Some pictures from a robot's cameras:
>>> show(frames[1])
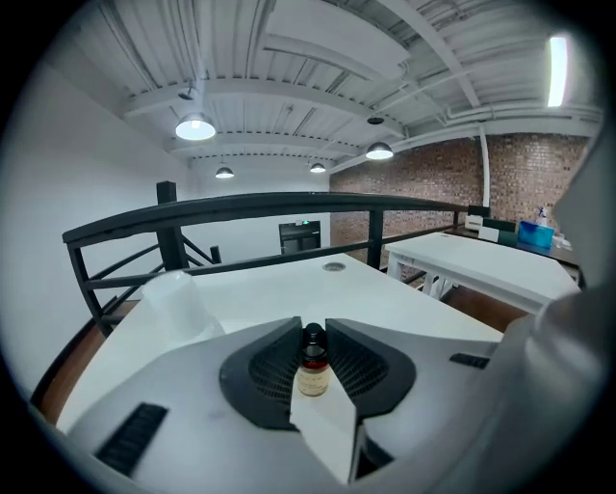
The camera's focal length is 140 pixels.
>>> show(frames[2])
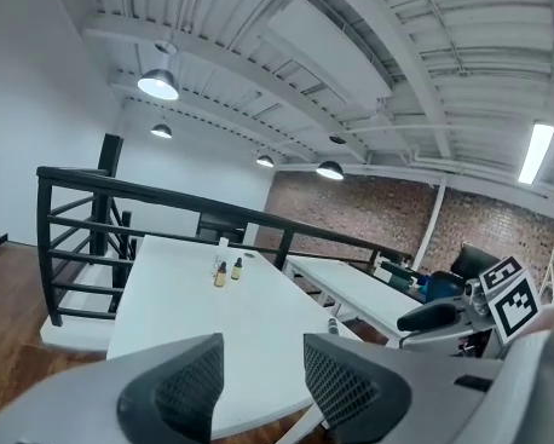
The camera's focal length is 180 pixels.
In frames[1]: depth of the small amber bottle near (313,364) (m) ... 0.10
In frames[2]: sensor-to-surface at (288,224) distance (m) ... 1.22
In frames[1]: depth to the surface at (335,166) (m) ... 5.42
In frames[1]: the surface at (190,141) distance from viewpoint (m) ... 2.60
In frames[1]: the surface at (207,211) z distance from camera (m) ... 0.38
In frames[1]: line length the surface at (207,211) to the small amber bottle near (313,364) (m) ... 0.46
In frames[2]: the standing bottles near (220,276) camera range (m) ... 0.53
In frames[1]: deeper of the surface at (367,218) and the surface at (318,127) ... surface at (367,218)
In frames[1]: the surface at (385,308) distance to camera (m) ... 0.23
